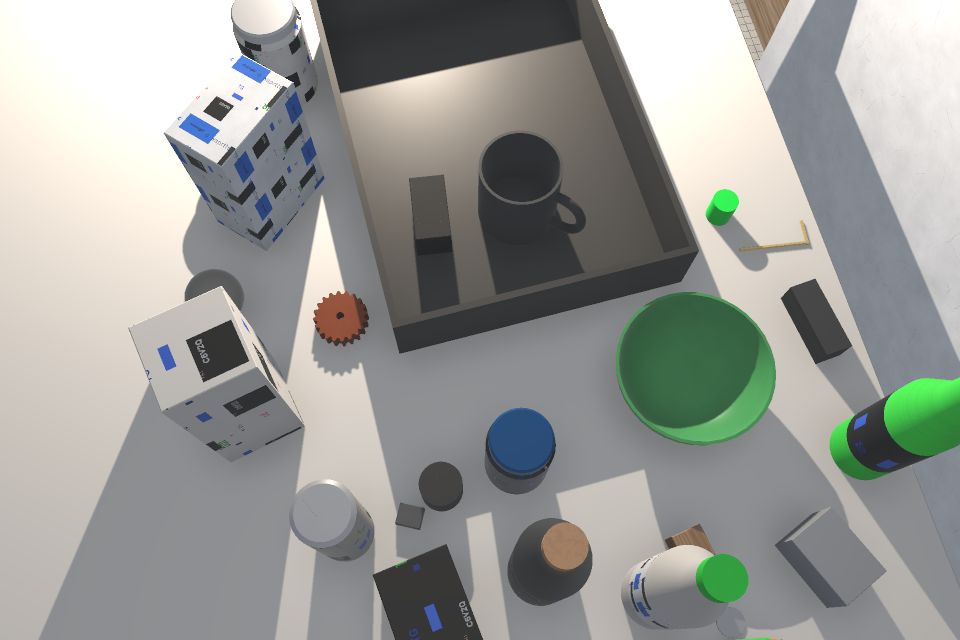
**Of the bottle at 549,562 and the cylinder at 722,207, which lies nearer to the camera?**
The bottle.

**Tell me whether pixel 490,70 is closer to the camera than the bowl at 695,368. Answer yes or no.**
No.

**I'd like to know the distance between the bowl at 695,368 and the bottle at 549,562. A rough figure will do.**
347 mm.

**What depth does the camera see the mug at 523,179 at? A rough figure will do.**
904 mm.

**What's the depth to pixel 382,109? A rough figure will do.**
939 mm.

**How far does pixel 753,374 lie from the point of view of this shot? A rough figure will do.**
802 mm.

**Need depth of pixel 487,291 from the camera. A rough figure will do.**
862 mm.

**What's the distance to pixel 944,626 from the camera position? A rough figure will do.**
753 mm.

